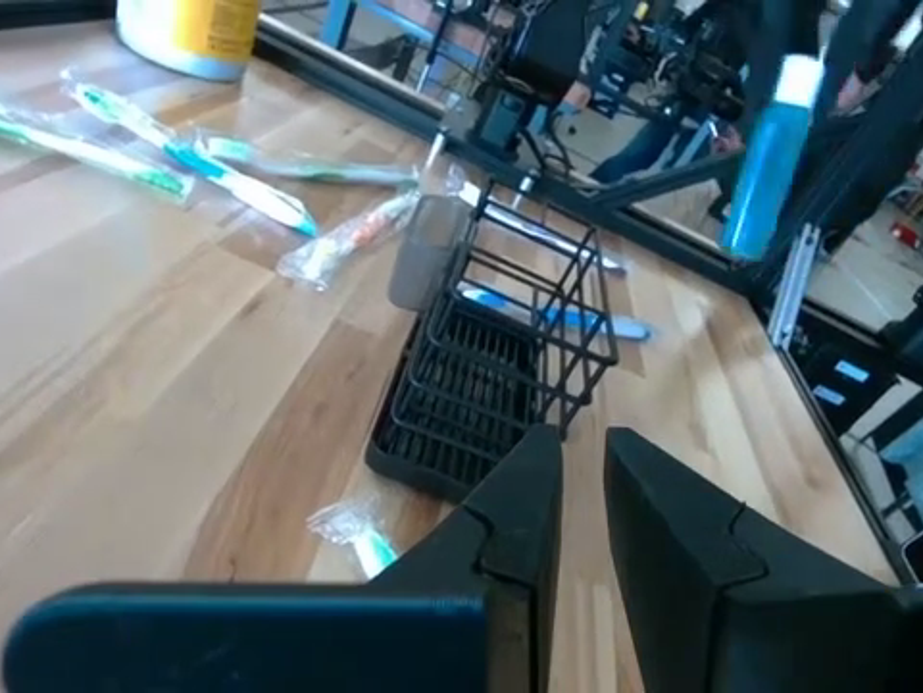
Placing a thin print of this photo face down on a lightbox and looking down through the paper, which side would the small blue bottle at pixel 773,151 appear on: left or right? left
After mirroring the image top-to-bottom, is the small blue bottle at pixel 773,151 on the right or left side? right
To hide the white cap at pixel 798,79, which half of the photo should you cover, the left or right? right
